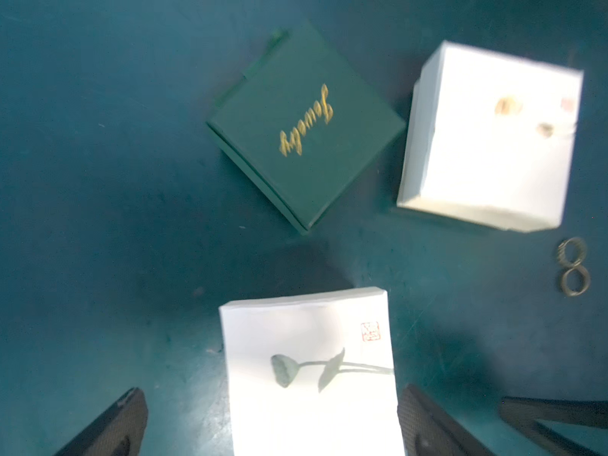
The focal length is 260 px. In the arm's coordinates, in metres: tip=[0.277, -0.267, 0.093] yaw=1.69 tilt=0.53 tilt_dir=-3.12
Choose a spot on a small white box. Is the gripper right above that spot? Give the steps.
Small white box: at (494, 111)
Where the gripper would land: (267, 349)
Offset right in the picture ≈ 0.135 m
Offset up in the picture ≈ 0.126 m
Picture right, in the arm's axes = (cos(yaw), sin(yaw)) = (cos(1.69), sin(1.69)) = (-0.119, 0.993)
Picture up, in the arm's axes = (-sin(yaw), cos(yaw)) = (-0.993, -0.119)
Move = offset right × picture right + offset up × picture up = 0.135 × (-0.119, 0.993) + 0.126 × (-0.993, -0.119) = (-0.141, 0.119) m
New position = tip + move = (0.277, -0.267) + (-0.141, 0.119) = (0.136, -0.148) m
Distance to move = √((-0.141)² + 0.119²) = 0.185 m
Lined up (within 0.02 m)? 0.185 ≥ 0.02, so no
